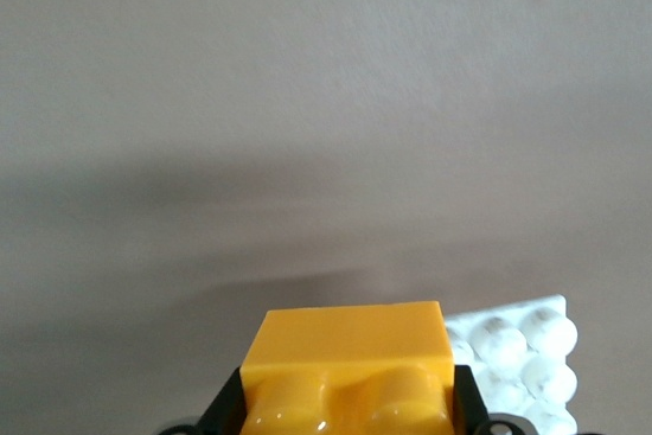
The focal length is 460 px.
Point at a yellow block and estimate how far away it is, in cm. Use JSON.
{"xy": [357, 377], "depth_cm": 13.7}
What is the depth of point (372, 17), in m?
0.228
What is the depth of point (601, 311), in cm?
29.1
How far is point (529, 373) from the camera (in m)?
0.266
